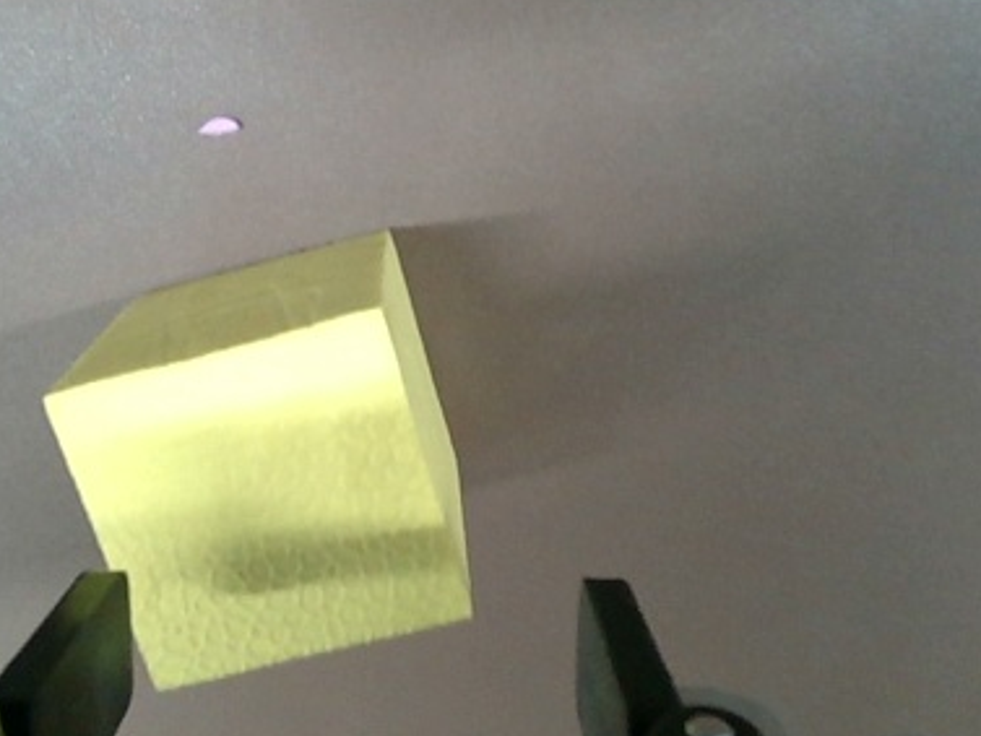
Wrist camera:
**Please find the distance between the yellow cube seen at x=274, y=466 and the gripper's fingertips. (in cm)**
3.3 centimeters

